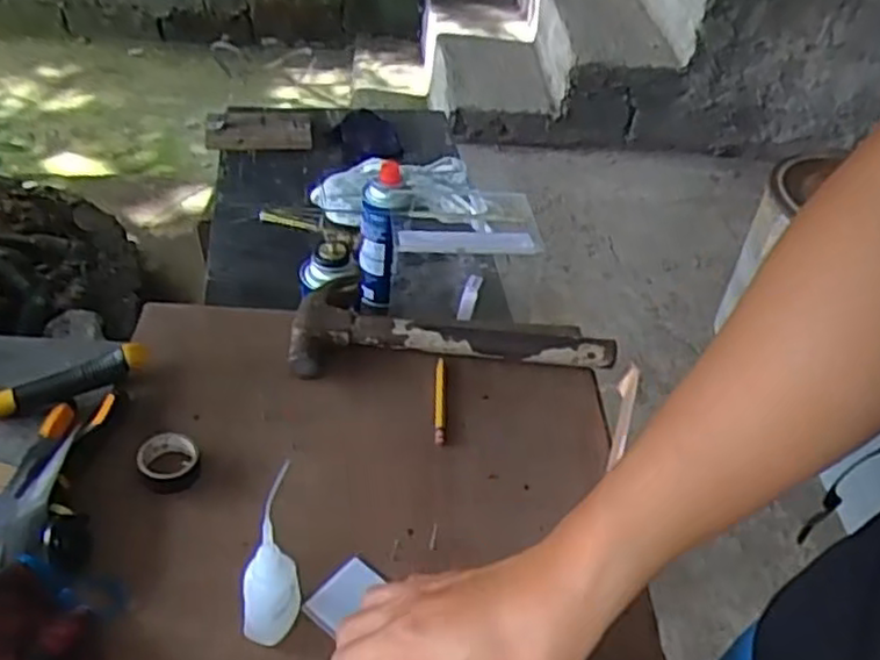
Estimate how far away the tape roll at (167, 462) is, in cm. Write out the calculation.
Edges: (135, 461), (200, 461)
True size across the line of sight ≈ 5.0 cm
Size in the image = 200 - 135 = 65 px
Focal length ≈ 800 px
Distance = focal length · true size / size in the image = 800 · 5.0 / 65 = 61.5 cm
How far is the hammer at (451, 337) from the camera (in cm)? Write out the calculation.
Edges: (287, 354), (617, 344)
True size across the line of sight ≈ 31.0 cm
Size in the image = √((617 - 287)² + (354 - 344)²) = 330 px
Distance = focal length · true size / size in the image = 800 · 31.0 / 330 = 75.2 cm
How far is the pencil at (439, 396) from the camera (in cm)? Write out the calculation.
Edges: (439, 358), (439, 446)
True size across the line of sight ≈ 7.7 cm
Size in the image = 446 - 358 = 88 px
Distance = focal length · true size / size in the image = 800 · 7.7 / 88 = 70.0 cm
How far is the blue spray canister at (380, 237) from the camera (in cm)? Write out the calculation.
Edges: (394, 161), (363, 309)
True size across the line of sight ≈ 19.8 cm
Size in the image = √((394 - 363)² + (309 - 161)²) = 151 px
Distance = focal length · true size / size in the image = 800 · 19.8 / 151 = 104.9 cm
